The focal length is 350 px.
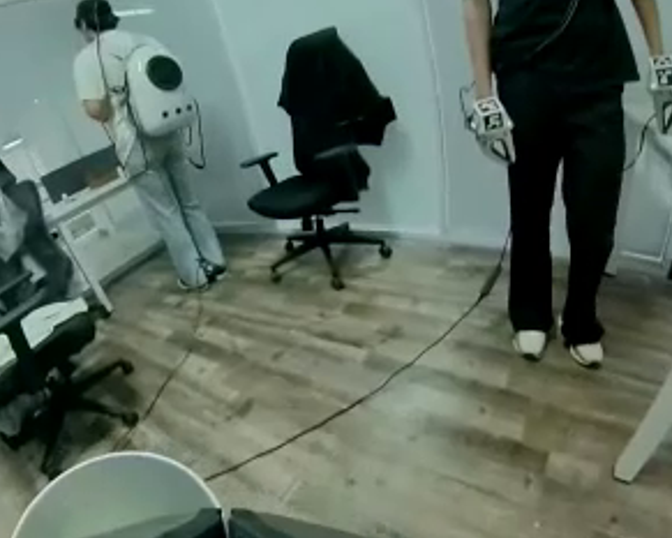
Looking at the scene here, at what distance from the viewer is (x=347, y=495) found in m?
0.825

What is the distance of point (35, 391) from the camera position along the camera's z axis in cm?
78.6

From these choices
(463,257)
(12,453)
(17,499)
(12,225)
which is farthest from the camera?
(463,257)

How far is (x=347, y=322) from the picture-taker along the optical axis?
1.514 metres

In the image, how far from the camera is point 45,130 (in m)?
1.904

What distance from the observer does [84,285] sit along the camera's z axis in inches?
75.04

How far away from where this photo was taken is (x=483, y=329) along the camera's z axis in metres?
1.370

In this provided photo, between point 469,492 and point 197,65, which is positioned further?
point 197,65

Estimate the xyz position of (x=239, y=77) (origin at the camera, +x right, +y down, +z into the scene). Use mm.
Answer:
(-531, -1210, 2048)

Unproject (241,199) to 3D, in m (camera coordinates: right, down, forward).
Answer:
(-0.686, -0.538, 2.582)

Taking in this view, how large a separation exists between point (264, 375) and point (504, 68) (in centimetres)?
126.3

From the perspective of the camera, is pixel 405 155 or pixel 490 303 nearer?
pixel 490 303

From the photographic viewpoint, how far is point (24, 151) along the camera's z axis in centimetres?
178.4

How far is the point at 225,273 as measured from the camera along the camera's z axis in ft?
6.961

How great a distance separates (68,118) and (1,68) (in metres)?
0.608

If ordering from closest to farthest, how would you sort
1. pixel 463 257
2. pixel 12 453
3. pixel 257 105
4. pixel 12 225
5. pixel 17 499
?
pixel 17 499 < pixel 12 453 < pixel 12 225 < pixel 463 257 < pixel 257 105

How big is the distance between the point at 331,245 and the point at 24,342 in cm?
174.0

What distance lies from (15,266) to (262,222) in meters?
1.686

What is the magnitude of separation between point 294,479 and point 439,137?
5.427 feet

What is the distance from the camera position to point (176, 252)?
189.9 centimetres

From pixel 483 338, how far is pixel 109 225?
2665mm

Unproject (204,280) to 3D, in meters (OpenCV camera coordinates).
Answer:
(-0.795, 0.054, 2.036)

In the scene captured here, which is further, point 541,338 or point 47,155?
point 47,155
